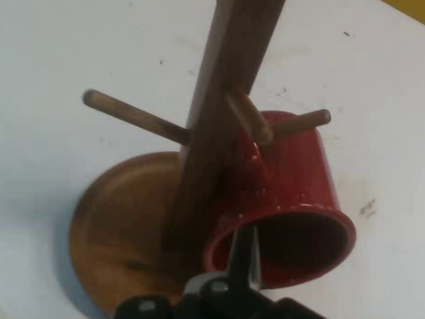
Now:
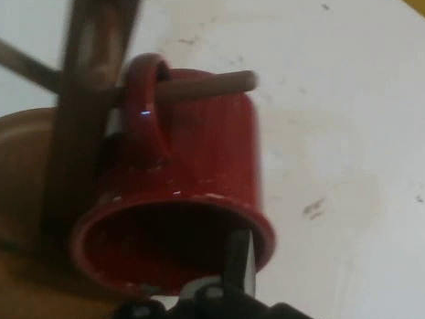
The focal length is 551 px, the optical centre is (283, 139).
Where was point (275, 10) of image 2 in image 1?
[306, 43]
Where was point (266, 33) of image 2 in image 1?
[302, 65]
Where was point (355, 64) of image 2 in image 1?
[380, 80]
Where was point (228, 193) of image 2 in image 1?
[316, 202]
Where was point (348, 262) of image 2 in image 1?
[403, 250]
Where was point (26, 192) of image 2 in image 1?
[144, 222]
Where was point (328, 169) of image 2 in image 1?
[373, 174]
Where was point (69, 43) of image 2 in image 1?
[205, 109]
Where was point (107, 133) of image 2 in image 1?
[221, 168]
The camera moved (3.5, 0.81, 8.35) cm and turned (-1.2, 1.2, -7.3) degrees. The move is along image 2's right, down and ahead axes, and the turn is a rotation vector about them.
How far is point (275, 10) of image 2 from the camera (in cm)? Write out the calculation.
In image 1: (306, 43)
Lens distortion: small
Without the rotation = (306, 43) rotated by (1.2, -1.2, 7.3) degrees = (307, 34)
Parallax in x = 307 - 275 = 32 px
Pixels from centre = 307 - 283 = 24 px
Depth = (focal length * move right - pixels from centre * move ahead) / parallax = (551 * 3.5 - 24 * 8.35) / 32 = (1928.5 - 200.4) / 32 = 1728.1 / 32 = 54.0 cm
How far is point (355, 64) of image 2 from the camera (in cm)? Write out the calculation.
In image 1: (380, 80)
Lens distortion: small
Without the rotation = (380, 80) rotated by (1.2, -1.2, 7.3) degrees = (376, 81)
Parallax in x = 376 - 355 = 21 px
Pixels from centre = 376 - 283 = 93 px
Depth = (focal length * move right - pixels from centre * move ahead) / parallax = (551 * 3.5 - 93 * 8.35) / 21 = (1928.5 - 776.55) / 21 = 1151.95 / 21 = 54.9 cm
